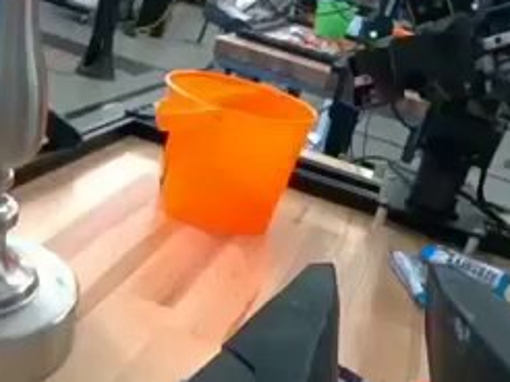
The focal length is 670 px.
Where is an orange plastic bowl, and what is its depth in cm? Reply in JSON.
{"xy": [235, 123], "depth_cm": 59.1}
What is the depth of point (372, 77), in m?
0.639
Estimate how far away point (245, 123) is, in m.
0.591
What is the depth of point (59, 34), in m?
5.359
